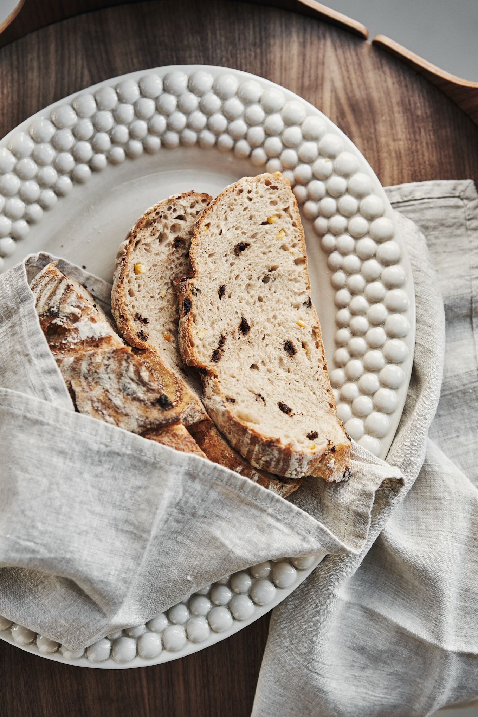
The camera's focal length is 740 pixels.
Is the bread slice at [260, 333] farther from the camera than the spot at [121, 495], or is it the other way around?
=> The bread slice at [260, 333].
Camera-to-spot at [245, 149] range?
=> 40.3 centimetres.
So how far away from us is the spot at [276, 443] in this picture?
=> 35.2 centimetres.
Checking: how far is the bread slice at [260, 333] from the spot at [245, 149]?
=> 10.2 centimetres.
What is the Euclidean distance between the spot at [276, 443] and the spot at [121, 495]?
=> 7.6 centimetres.
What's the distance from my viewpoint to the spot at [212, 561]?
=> 34.7 centimetres.
